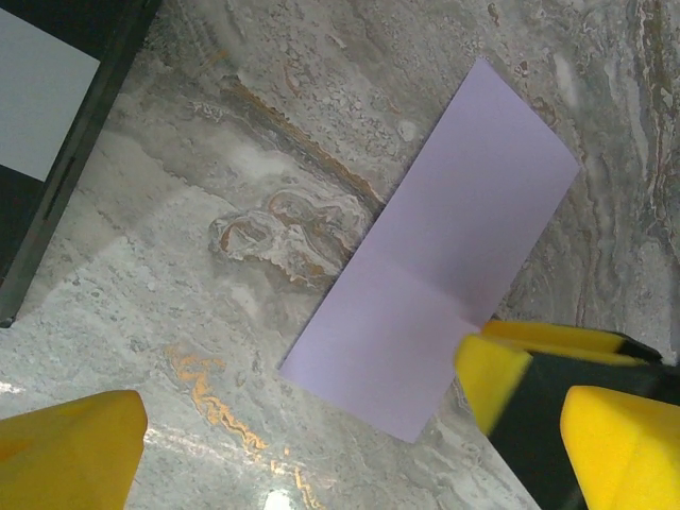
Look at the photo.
As far as I can tell, the lilac paper sheet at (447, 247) is twenty-three centimetres from the camera.
The sideways correction needed to align the end effector with the lilac paper sheet is five centimetres to the right.
